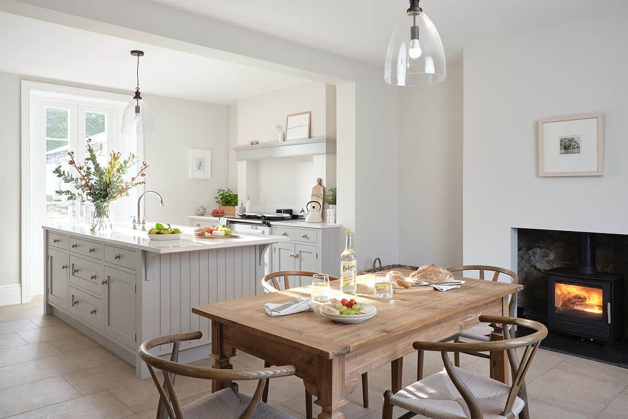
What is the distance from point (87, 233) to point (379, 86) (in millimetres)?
3210

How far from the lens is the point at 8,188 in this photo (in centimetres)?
528

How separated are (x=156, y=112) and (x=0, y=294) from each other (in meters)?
2.85

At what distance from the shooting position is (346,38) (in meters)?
4.13

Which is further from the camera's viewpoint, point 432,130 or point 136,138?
point 136,138

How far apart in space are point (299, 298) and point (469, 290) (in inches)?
35.1

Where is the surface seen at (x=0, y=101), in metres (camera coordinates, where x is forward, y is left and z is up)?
(5.19, 3.43, 1.18)

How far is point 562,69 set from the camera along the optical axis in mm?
3740

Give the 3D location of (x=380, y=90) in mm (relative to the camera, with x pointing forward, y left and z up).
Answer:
(5094, -718, 1282)

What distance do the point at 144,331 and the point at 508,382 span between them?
227 centimetres

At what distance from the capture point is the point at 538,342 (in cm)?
172

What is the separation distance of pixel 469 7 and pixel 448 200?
2.05 m

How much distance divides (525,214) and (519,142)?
1.99 ft

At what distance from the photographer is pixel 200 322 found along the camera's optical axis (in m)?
3.46

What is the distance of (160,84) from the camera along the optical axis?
19.0 feet

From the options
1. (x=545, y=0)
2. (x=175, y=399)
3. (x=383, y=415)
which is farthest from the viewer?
(x=545, y=0)

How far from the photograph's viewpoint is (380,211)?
5121 mm

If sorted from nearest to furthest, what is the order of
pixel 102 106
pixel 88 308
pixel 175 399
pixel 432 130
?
1. pixel 175 399
2. pixel 88 308
3. pixel 432 130
4. pixel 102 106

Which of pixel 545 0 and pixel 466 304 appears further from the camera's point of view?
pixel 545 0

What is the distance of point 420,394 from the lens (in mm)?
1879

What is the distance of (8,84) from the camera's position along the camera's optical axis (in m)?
5.24

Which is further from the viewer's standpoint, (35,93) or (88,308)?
(35,93)

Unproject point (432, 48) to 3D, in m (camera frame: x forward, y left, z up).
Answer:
(1.83, -0.46, 0.62)
